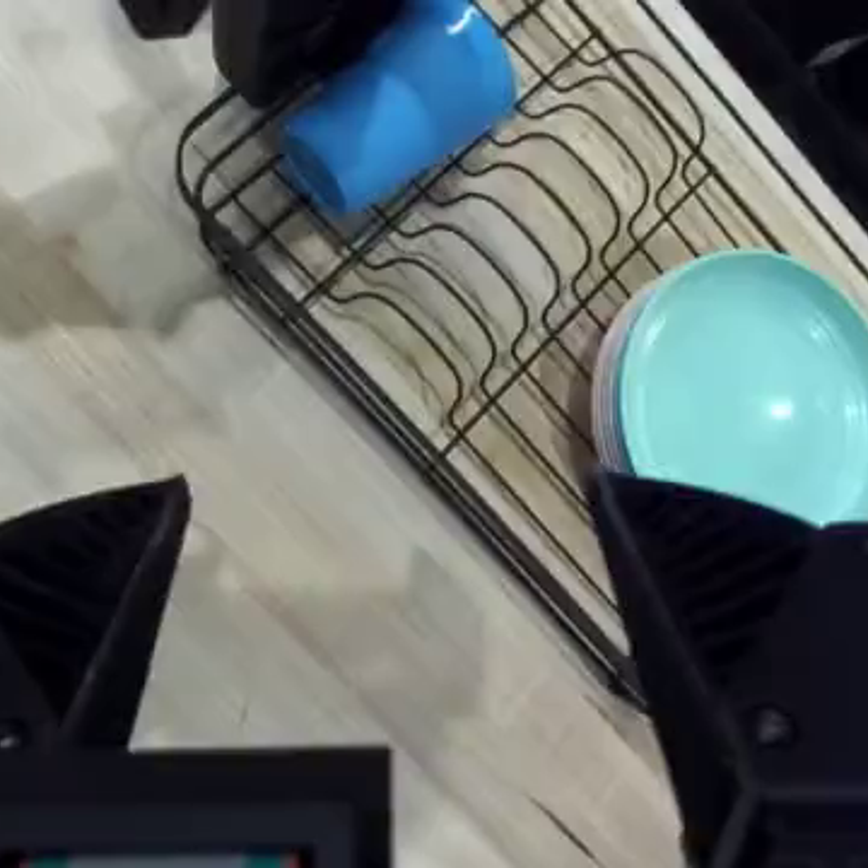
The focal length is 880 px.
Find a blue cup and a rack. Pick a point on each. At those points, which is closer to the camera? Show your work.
Blue cup: at (423, 95), depth ≈ 41.6 cm
Rack: at (444, 297), depth ≈ 49.3 cm
Comparison: 41.6 < 49.3
Closer: blue cup
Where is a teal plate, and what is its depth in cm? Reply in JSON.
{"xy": [755, 377], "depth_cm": 49.0}
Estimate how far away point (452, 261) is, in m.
0.50
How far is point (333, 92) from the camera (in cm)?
41.3
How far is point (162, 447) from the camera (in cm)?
44.2
